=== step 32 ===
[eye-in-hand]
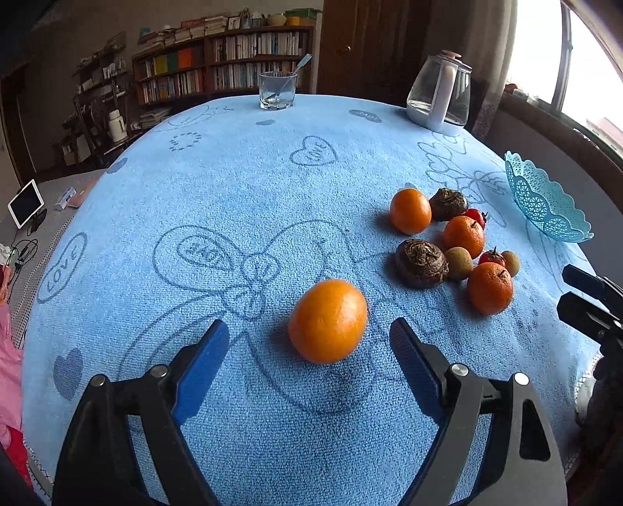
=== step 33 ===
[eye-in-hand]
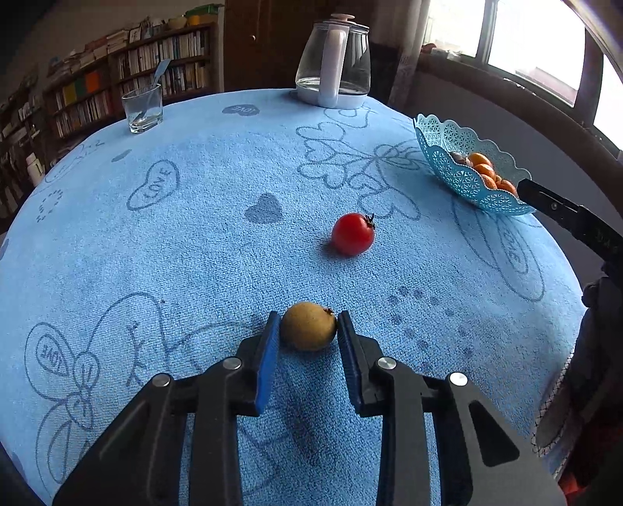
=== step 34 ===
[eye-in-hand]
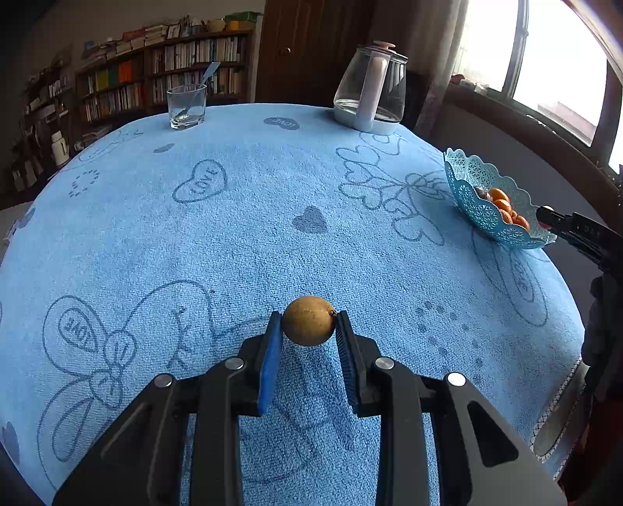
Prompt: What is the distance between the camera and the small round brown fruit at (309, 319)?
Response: 4.3 in

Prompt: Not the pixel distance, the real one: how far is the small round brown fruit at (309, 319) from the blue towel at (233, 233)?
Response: 4.3 in

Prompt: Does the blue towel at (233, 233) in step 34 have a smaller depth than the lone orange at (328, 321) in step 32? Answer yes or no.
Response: no

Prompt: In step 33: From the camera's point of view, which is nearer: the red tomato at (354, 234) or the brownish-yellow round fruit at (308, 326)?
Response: the brownish-yellow round fruit

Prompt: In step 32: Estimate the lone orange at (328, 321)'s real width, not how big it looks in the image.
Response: 1.4 in

